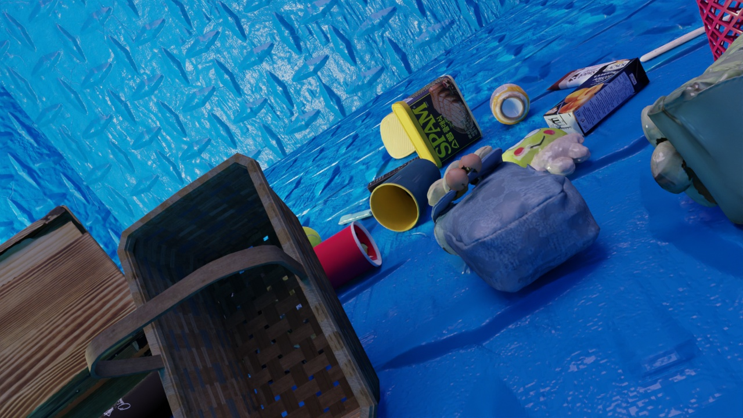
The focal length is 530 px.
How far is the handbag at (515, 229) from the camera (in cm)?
50.9
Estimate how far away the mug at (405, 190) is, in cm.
81.0
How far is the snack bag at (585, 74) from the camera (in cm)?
87.5
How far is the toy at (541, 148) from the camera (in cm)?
64.6
